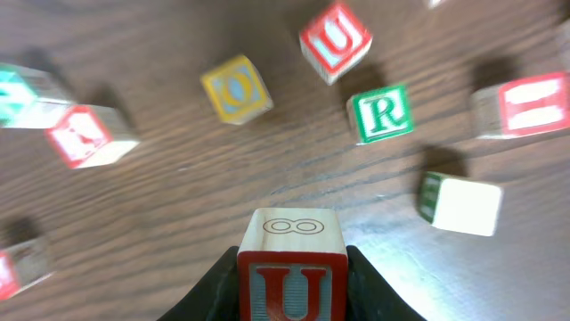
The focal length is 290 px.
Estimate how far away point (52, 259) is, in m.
0.221
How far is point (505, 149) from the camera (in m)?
0.186
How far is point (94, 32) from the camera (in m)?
0.202
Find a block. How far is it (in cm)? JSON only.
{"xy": [291, 253], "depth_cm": 7.3}
